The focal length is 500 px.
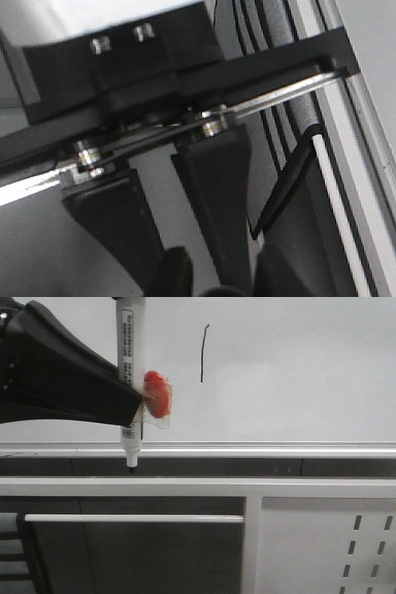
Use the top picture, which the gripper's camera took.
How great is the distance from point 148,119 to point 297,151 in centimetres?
38.1

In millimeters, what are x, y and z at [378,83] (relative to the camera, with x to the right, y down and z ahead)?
(131, -47, 360)

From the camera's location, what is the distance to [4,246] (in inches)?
43.43

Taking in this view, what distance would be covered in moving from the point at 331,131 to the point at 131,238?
0.299m

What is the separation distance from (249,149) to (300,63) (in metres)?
0.036

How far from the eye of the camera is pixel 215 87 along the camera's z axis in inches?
6.50

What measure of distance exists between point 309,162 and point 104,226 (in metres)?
0.395

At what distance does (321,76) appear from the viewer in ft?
0.588

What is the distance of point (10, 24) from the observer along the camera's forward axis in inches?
3.84

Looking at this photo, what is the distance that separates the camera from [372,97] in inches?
14.45

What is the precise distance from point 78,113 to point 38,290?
3.269 feet

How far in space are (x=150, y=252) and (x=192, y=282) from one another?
7.8cm

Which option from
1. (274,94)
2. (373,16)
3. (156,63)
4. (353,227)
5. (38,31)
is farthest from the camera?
(353,227)

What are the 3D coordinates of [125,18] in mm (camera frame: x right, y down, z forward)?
(-13, -24, 94)

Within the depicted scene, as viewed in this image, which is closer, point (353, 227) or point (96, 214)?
point (96, 214)

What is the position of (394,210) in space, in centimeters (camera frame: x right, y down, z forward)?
(13.4, 4.3, 33.9)

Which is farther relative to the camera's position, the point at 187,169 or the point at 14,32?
the point at 187,169

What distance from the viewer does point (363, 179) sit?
1.280 ft

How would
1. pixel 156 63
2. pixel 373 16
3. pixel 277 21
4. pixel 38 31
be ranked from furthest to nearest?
pixel 277 21 → pixel 373 16 → pixel 156 63 → pixel 38 31

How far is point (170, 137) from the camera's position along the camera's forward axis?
0.164 meters

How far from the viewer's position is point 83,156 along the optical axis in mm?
159

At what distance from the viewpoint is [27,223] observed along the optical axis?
1138 mm

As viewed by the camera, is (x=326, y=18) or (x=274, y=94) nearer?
(x=274, y=94)
